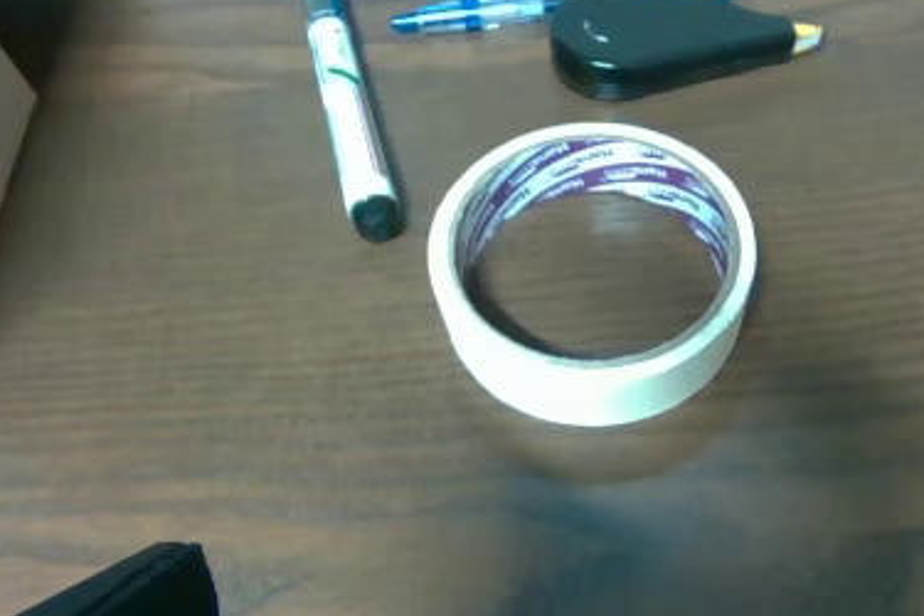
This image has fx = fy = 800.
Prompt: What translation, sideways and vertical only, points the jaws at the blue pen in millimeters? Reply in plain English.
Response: 40 mm to the left and 47 mm up in the end effector's frame.

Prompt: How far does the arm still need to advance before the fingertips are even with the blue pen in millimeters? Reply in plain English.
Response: Looks like 250 mm.

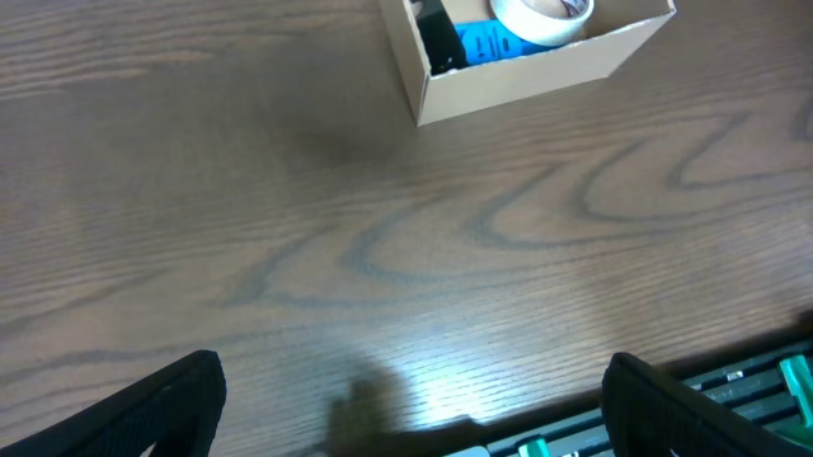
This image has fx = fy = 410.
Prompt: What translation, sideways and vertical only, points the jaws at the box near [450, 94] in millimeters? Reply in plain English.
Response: 31 mm to the right and 26 mm up in the end effector's frame.

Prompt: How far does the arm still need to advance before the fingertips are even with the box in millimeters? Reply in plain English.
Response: Looks like 254 mm.

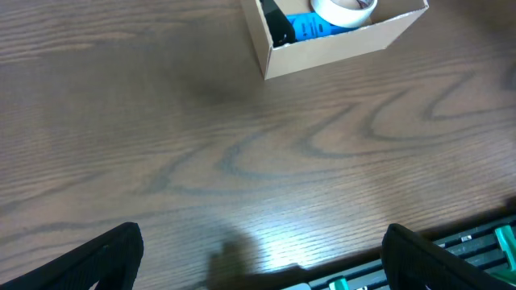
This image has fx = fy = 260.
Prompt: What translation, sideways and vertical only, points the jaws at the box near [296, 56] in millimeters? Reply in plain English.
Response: 43 mm to the right and 30 mm up in the end effector's frame.

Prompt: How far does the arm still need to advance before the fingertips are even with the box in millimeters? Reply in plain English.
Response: Looks like 255 mm.

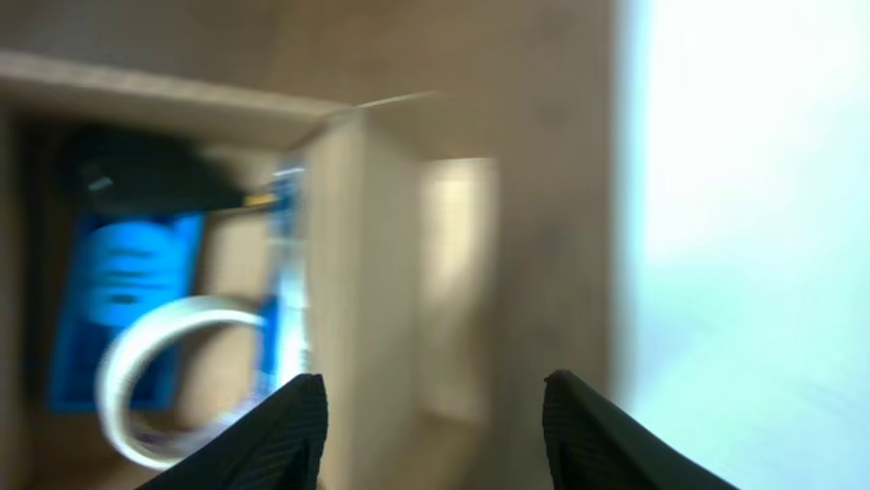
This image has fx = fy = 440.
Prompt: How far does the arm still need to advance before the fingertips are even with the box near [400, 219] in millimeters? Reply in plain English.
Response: Looks like 237 mm.

